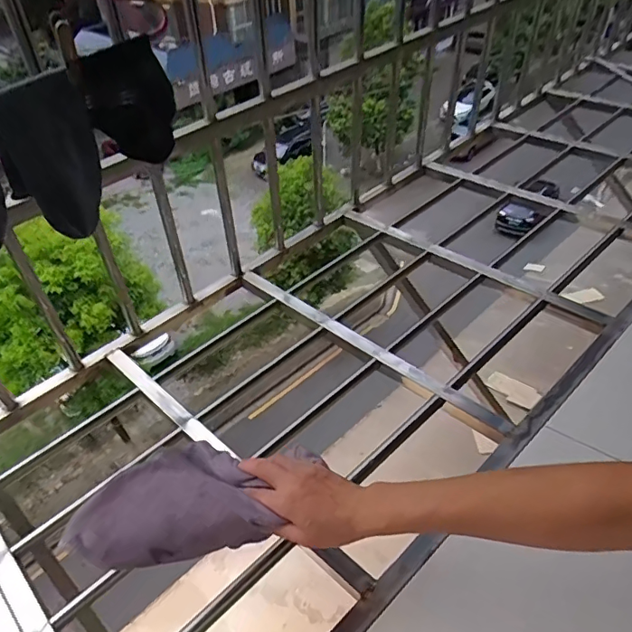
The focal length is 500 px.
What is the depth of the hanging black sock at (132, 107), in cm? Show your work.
Endpoints: (140, 35), (140, 161)
Physical span: about 12.6 cm
Apparent span = 161 - 35 = 126 px
Depth = focal length * physical span / apparent span = 500 * 12.6 / 126 = 50.0 cm
